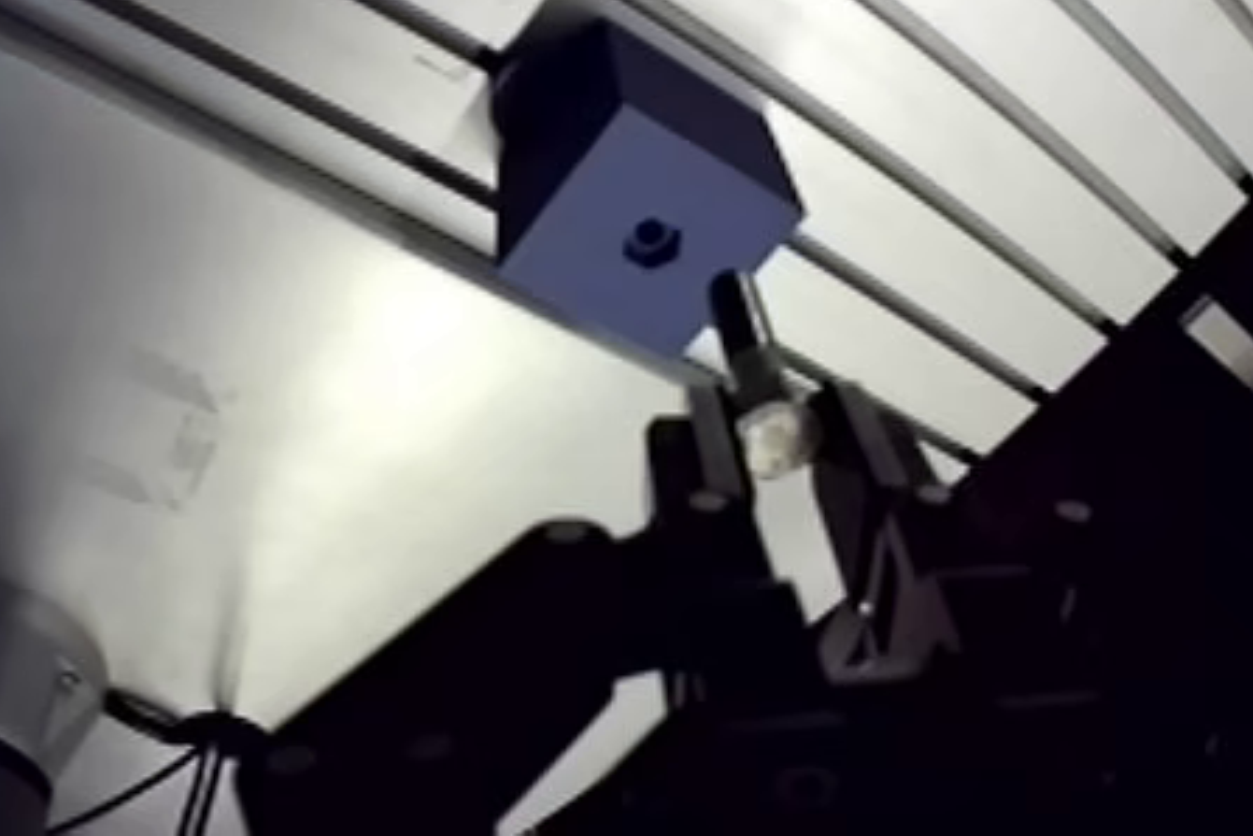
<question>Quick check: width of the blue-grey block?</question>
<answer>11.0 cm</answer>
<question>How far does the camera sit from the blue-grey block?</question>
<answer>33.7 cm</answer>
